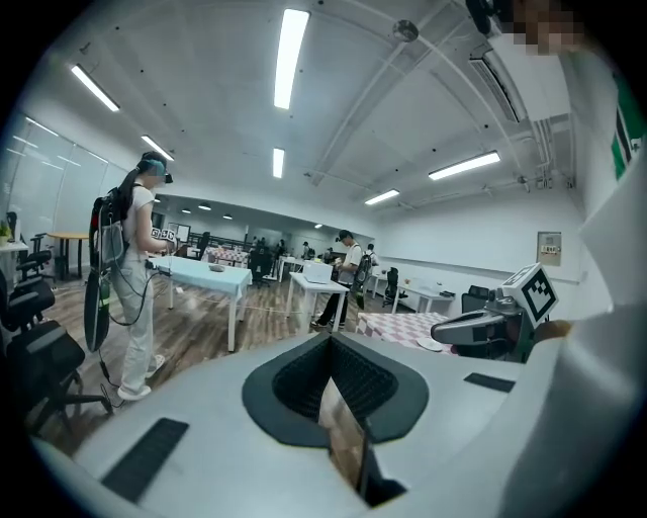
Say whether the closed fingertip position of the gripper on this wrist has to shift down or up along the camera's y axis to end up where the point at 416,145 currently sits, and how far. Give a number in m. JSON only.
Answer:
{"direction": "up", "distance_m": 2.131}

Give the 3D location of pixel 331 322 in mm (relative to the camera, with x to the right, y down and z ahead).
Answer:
(60, 1040, 2443)

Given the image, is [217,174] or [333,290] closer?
[333,290]

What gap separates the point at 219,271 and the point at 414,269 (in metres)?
4.43

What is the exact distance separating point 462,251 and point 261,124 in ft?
16.79

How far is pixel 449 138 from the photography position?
170.4 centimetres

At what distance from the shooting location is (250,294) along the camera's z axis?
2958 millimetres

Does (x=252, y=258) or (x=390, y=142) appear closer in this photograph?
(x=390, y=142)

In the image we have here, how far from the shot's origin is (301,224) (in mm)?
5637

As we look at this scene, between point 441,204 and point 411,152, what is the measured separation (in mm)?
1773

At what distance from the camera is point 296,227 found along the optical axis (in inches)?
220.78

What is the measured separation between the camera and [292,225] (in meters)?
5.56

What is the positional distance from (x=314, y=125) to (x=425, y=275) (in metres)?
4.29

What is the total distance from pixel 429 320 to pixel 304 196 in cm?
446.6

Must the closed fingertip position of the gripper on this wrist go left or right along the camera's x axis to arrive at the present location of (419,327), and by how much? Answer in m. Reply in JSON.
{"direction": "right", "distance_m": 0.663}

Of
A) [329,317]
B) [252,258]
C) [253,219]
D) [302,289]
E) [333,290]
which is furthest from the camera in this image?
[253,219]

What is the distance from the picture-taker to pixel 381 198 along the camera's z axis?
3.62 metres

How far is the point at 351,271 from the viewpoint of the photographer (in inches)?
91.44

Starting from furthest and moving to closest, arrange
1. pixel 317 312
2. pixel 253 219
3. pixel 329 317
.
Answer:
pixel 253 219, pixel 317 312, pixel 329 317

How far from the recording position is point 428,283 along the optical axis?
3131mm

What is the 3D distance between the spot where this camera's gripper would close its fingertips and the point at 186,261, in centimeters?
221.6

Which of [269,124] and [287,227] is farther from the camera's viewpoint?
[287,227]

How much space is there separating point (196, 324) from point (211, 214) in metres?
4.83

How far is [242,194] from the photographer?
3872mm

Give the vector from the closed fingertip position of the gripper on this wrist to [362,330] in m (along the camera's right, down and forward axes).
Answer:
(0.242, 0.453, 0.920)

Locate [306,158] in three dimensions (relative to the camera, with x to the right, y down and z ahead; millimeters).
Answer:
(-520, -2553, 3445)

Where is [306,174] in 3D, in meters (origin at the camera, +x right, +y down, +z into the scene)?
(-0.458, -1.889, 3.140)
